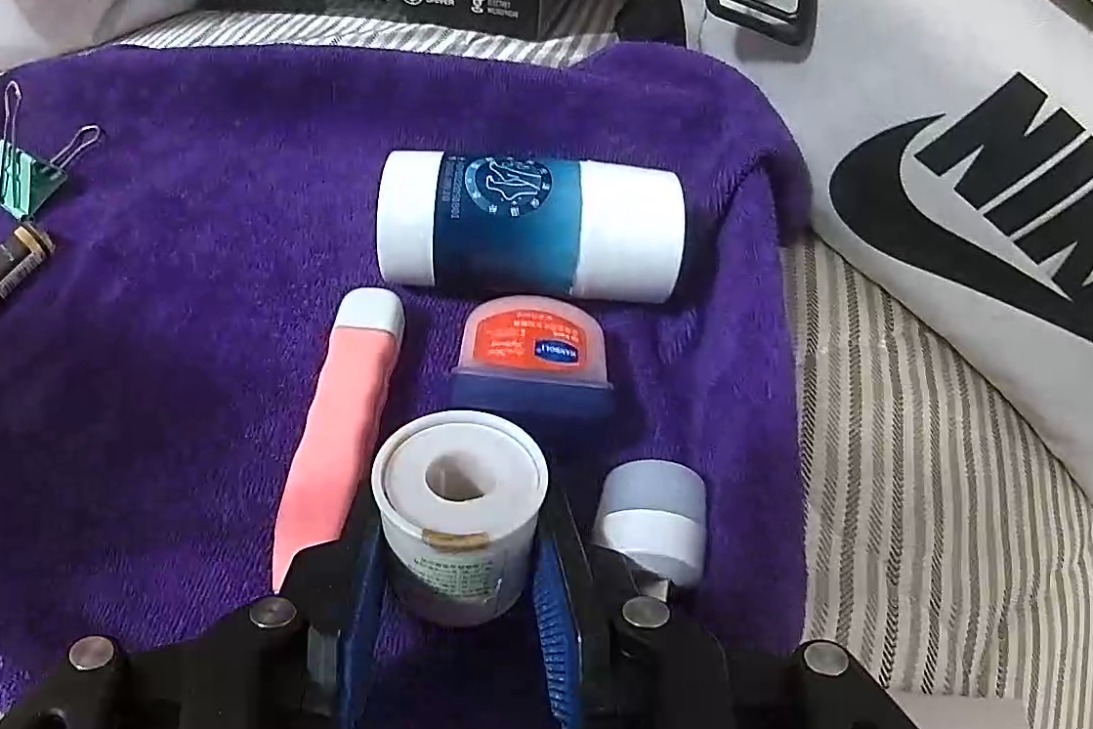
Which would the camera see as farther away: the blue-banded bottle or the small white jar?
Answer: The blue-banded bottle
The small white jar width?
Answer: About 1.1 inches
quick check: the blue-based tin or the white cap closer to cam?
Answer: The white cap
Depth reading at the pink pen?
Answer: About 5.0 inches
